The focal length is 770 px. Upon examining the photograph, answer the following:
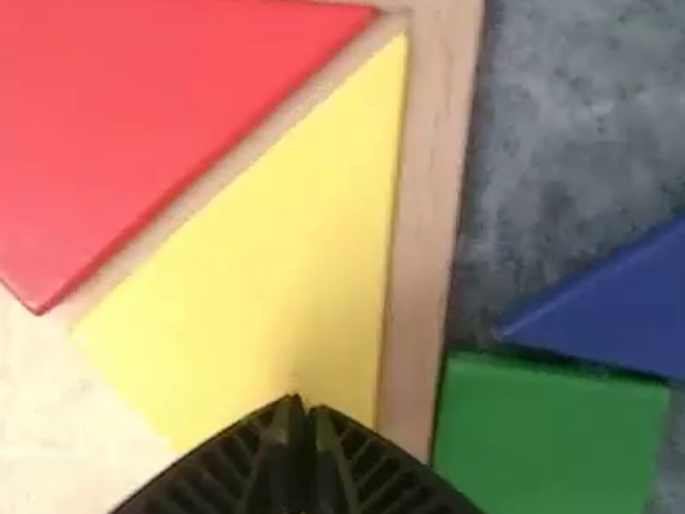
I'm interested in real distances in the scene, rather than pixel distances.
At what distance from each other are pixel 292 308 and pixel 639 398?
0.177ft

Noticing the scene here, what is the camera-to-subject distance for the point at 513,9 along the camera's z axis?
11.3 cm

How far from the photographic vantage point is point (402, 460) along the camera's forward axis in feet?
0.349

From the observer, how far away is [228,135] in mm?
113

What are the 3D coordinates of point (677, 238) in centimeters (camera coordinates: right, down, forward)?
(4.7, -0.3, 11.1)

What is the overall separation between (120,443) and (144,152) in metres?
0.049

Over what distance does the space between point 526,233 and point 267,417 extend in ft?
0.159

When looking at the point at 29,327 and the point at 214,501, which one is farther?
the point at 29,327

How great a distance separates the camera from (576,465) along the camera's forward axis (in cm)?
11.9

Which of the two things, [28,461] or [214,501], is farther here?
[28,461]

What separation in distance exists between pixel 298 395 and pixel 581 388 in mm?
43

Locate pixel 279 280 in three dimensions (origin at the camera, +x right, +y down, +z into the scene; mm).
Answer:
(-10, 4, 118)

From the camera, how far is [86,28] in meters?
0.112

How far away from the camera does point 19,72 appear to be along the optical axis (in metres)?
0.113

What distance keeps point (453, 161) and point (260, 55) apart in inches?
1.22

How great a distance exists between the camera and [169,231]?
0.119 metres

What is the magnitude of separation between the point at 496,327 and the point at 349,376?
0.079 feet

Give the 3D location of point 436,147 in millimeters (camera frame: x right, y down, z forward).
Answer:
(13, -15, 109)

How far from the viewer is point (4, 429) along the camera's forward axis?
12.8cm

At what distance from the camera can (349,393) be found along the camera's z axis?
0.121 meters
